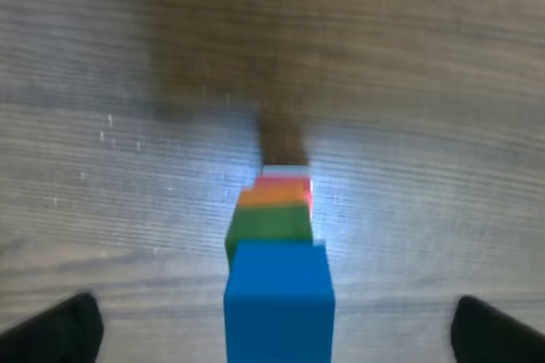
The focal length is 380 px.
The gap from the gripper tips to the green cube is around 41 mm.
